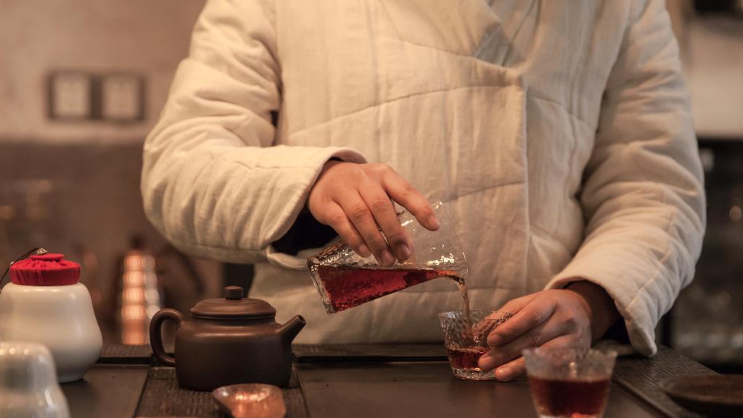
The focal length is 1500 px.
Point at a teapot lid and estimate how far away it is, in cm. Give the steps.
Location: (232, 306)
Opposite edges: (192, 307), (273, 307)
Span in the image = 273 - 192 = 81 px
Physical span ~ 8.1 cm
Depth = focal length * physical span / span in the image = 1500 * 8.1 / 81 = 150.0 cm
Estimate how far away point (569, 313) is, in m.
1.602
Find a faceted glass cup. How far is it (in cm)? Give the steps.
Location: (381, 280)
Opposite edges: (318, 288), (459, 240)
Span in the image = sqrt((459 - 318)**2 + (288 - 240)**2) = 149 px
Physical span ~ 15.7 cm
Depth = focal length * physical span / span in the image = 1500 * 15.7 / 149 = 158.1 cm
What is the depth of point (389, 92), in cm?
180.4
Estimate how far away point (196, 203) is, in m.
1.747
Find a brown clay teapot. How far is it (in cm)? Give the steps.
Location: (228, 342)
Opposite edges: (152, 343), (293, 340)
Span in the image = sqrt((293 - 152)**2 + (343 - 340)**2) = 141 px
Physical span ~ 13.9 cm
Depth = focal length * physical span / span in the image = 1500 * 13.9 / 141 = 147.9 cm
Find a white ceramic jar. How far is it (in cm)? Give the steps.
Location: (51, 320)
Opposite edges: (8, 283), (96, 360)
Span in the image = sqrt((96 - 8)**2 + (360 - 283)**2) = 117 px
Physical span ~ 11.5 cm
Depth = focal length * physical span / span in the image = 1500 * 11.5 / 117 = 147.4 cm
